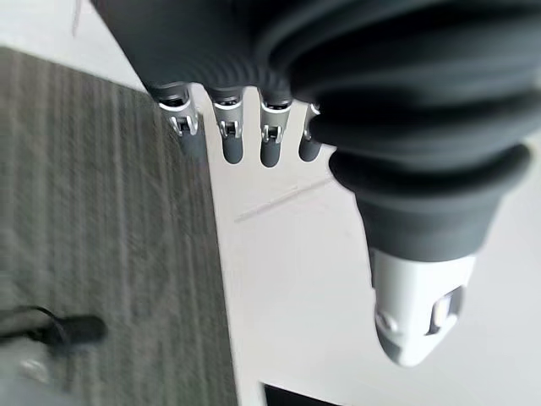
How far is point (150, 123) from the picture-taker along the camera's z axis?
0.727 metres

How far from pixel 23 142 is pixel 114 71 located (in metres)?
0.283

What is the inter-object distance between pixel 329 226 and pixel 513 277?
26.8cm

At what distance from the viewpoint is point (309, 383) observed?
1.723ft

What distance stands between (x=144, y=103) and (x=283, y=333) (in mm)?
706

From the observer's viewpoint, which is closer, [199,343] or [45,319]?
[45,319]

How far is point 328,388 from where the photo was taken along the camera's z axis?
19.38 inches

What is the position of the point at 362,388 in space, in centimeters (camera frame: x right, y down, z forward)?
(14.8, 28.9, 44.1)

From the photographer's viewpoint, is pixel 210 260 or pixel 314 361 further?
pixel 210 260

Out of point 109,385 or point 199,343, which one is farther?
point 199,343

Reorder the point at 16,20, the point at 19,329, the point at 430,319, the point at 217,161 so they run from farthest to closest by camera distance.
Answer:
the point at 217,161 → the point at 16,20 → the point at 19,329 → the point at 430,319

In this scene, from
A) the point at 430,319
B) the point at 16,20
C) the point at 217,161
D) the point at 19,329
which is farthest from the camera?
the point at 217,161

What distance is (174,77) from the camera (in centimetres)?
7.8

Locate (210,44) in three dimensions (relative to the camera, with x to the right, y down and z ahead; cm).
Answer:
(-1.5, -4.0, 6.0)

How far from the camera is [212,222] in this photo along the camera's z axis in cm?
77.4

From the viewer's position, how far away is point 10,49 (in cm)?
55.1

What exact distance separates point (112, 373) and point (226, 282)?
32.4 centimetres

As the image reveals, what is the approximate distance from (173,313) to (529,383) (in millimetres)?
642

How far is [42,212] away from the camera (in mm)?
523

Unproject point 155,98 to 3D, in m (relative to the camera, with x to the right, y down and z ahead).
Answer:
(-0.055, -0.055, 0.121)

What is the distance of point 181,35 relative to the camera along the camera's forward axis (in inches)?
2.37

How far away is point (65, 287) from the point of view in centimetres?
51.8

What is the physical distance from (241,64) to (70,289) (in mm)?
633
